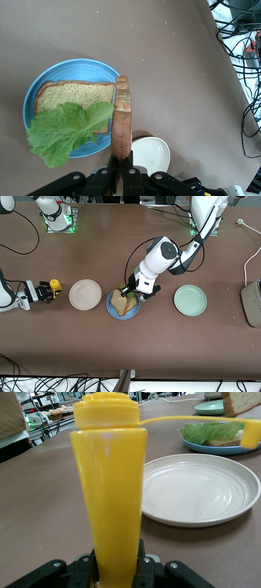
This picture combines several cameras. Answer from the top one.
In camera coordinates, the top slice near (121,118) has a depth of one hundred forty-two millimetres.
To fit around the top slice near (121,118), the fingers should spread seventeen millimetres.
